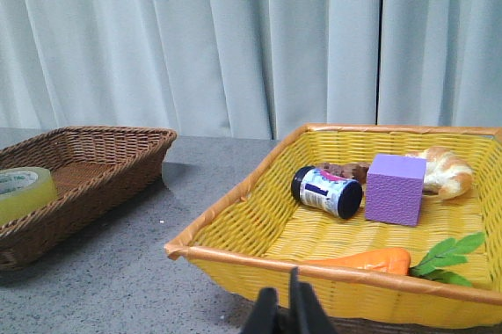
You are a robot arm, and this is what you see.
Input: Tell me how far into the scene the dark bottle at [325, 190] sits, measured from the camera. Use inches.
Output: 19.7 in
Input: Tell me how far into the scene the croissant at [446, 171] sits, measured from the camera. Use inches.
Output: 20.6 in
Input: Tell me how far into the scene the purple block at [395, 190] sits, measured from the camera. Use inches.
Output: 18.7 in
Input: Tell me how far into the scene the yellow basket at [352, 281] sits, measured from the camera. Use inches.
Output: 11.7 in
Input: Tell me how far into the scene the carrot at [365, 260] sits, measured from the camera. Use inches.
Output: 14.4 in
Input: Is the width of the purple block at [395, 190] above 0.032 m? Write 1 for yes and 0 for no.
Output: 1
